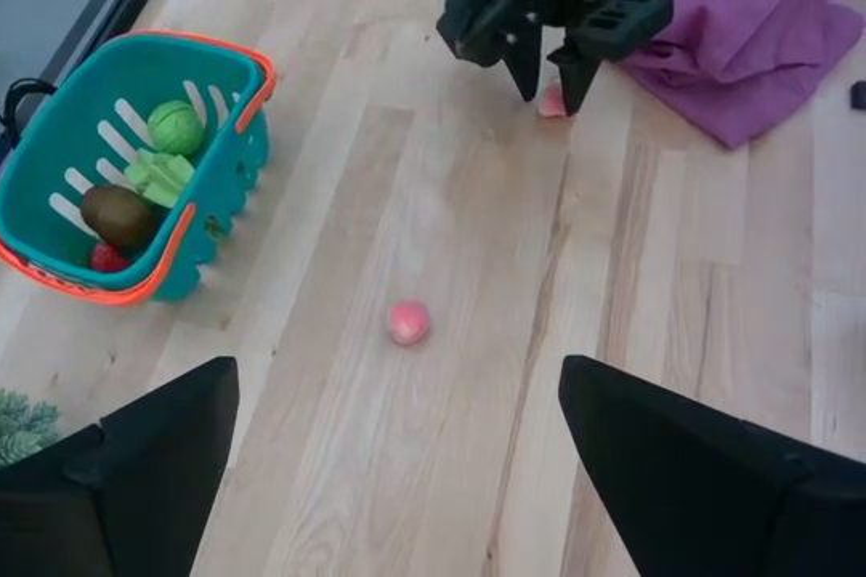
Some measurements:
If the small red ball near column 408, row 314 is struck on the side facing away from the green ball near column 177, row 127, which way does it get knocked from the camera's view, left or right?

left

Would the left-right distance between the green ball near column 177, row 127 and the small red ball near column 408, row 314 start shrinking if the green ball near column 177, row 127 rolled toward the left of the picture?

no

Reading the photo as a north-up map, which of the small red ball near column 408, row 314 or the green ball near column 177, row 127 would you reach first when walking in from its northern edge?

the green ball

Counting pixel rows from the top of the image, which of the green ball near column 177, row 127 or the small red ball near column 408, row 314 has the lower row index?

the green ball

